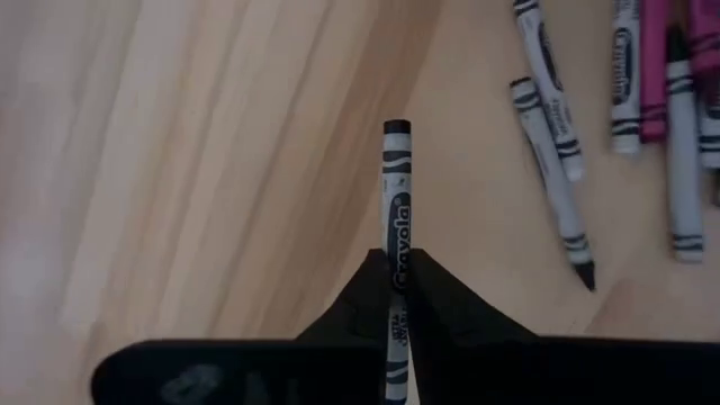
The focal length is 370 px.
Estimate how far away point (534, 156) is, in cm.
15.2
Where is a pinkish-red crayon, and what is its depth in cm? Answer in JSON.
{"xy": [654, 97], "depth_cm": 13.7}
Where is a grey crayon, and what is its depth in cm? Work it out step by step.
Location: (683, 155)
Edges: (676, 26), (688, 261)
Apparent size = √((688 - 676)² + (261 - 26)²) = 235 px
Actual size ≈ 8.9 cm
Distance from the camera = focal length × actual size / apparent size = 370 × 8.9 / 235 = 14.0 cm
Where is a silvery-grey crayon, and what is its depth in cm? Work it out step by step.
Location: (525, 97)
Edges: (519, 79), (592, 290)
Apparent size = √((592 - 519)² + (290 - 79)²) = 223 px
Actual size ≈ 9.2 cm
Distance from the camera = focal length × actual size / apparent size = 370 × 9.2 / 223 = 15.3 cm
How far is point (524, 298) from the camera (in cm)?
15.8
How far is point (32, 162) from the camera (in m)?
0.199
